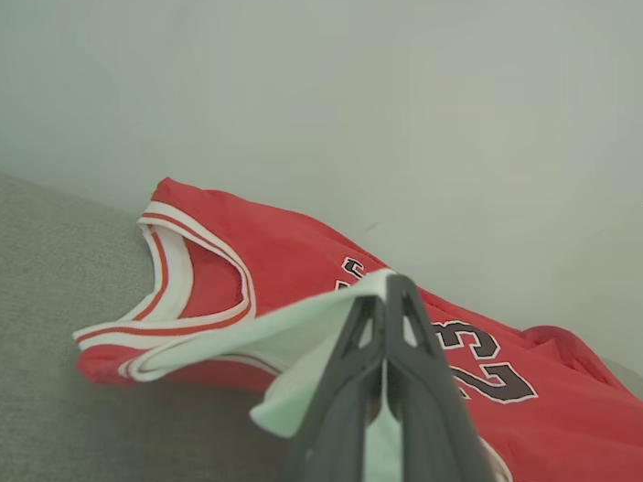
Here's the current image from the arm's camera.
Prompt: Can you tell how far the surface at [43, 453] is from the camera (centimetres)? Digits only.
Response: 18.0

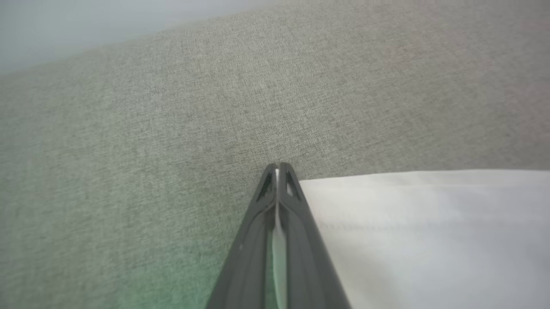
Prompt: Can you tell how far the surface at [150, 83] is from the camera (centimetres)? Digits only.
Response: 10.2

